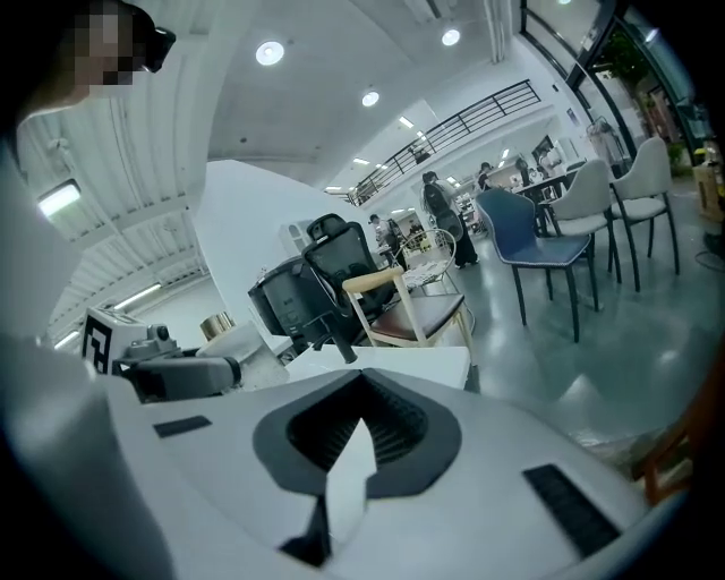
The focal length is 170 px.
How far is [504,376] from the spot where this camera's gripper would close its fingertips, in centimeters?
92.7

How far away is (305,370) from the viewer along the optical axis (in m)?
0.612

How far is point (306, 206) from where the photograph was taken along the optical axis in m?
3.295

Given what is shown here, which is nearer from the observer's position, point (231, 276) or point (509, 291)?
point (509, 291)

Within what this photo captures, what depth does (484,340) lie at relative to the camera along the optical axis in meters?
0.907

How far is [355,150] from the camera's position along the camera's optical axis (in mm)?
5616

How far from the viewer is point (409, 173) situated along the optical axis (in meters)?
4.768

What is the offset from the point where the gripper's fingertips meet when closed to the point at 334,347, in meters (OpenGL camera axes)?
(-0.110, -0.204, -0.586)

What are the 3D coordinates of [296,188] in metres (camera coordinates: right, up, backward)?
(-1.407, 2.088, -3.209)

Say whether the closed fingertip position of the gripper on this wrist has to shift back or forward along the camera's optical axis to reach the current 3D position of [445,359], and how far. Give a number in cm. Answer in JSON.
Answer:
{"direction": "forward", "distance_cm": 23.1}

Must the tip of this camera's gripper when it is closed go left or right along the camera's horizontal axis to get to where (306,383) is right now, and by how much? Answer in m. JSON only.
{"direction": "left", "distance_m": 0.023}

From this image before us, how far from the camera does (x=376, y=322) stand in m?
0.887

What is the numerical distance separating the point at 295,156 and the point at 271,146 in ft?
3.801

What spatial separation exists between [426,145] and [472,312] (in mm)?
5705

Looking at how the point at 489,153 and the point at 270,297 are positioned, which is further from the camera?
the point at 489,153

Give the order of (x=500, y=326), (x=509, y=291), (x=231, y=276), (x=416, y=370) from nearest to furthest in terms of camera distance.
1. (x=416, y=370)
2. (x=500, y=326)
3. (x=509, y=291)
4. (x=231, y=276)

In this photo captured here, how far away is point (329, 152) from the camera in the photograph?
553.0 centimetres

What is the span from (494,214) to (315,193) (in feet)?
12.272

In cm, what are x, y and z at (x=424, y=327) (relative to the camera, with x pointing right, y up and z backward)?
(23.7, -15.8, -62.2)

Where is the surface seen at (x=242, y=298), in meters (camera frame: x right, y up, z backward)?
(-1.207, -0.121, -1.520)

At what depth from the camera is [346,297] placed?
4.406ft

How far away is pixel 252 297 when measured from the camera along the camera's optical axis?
1.761 metres

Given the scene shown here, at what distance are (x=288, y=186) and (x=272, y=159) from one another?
3.404m

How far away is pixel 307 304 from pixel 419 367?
1.317 m

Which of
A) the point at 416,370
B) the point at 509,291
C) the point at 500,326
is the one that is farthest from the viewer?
the point at 509,291

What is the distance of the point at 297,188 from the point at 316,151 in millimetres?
3774

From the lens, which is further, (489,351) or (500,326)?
(500,326)
